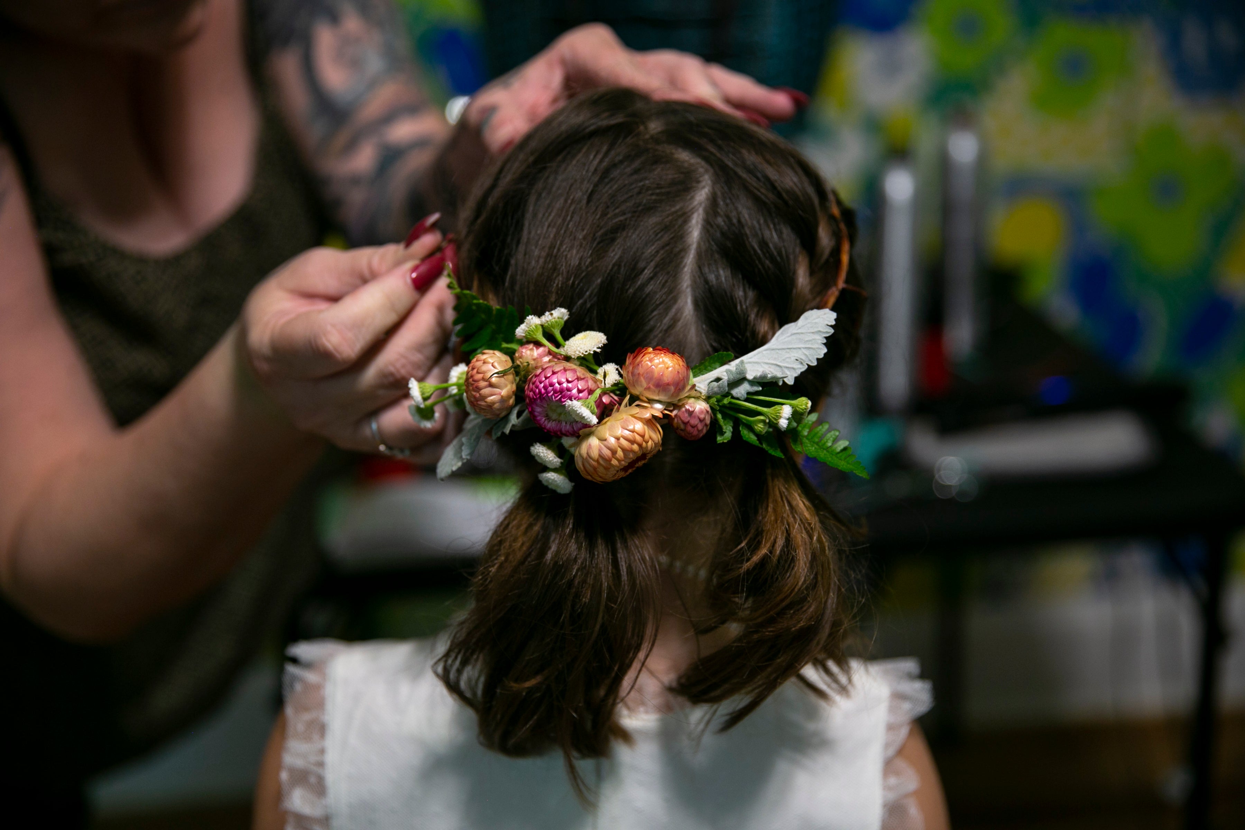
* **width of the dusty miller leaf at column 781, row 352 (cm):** 2.0
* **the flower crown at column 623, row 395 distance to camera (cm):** 58.2
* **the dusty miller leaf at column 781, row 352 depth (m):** 0.581
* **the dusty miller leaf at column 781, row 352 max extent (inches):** 2.4
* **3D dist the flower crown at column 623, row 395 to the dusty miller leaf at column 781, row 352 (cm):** 6.7
